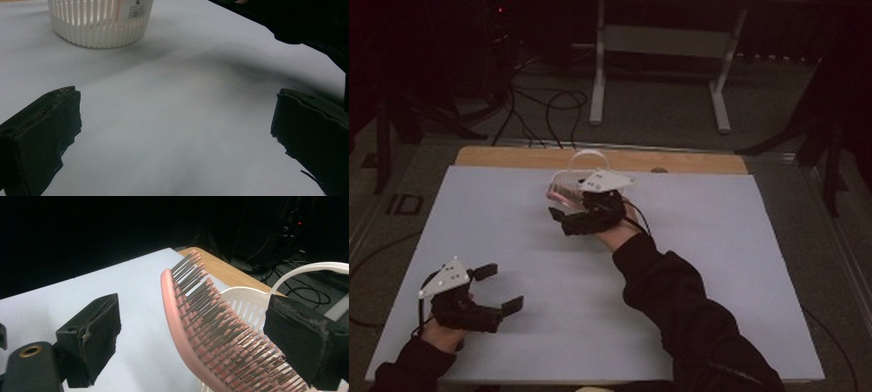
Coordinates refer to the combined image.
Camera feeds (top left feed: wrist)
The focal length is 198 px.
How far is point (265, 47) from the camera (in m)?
0.431
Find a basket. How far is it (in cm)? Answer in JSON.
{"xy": [101, 14], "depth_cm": 24.0}
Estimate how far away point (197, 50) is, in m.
0.348
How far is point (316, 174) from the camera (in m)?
0.070
